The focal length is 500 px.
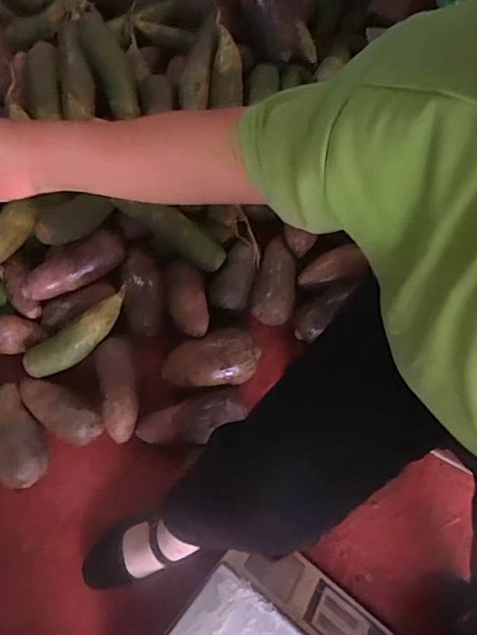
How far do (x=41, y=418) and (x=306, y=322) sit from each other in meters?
0.464

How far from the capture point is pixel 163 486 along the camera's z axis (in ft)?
2.800

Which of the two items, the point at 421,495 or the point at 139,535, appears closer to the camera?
the point at 139,535

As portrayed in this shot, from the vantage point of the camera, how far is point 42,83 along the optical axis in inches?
31.86

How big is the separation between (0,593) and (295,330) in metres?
0.617

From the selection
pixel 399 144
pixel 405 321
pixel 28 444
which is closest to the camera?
pixel 399 144

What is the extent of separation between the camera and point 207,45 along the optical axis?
0.796 meters

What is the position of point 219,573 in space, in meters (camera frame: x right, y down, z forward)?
(-0.026, 0.342, 0.661)

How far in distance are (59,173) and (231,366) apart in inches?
18.01

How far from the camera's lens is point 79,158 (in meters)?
0.401

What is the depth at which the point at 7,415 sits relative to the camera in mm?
810

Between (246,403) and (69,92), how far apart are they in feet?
1.880

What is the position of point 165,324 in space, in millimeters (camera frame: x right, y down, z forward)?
(-125, 11, 848)

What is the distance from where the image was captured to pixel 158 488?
2.797 ft

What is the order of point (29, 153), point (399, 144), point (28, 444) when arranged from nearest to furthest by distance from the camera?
point (399, 144)
point (29, 153)
point (28, 444)

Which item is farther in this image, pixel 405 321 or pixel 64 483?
pixel 64 483

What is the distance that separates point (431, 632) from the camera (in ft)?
2.299

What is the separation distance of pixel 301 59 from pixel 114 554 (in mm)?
920

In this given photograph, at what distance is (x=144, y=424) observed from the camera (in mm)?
808

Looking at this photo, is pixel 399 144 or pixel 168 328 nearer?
pixel 399 144

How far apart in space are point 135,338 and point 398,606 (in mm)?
578

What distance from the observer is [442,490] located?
0.805 m

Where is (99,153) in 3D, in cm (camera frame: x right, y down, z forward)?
(-11.3, -13.3, 40.3)
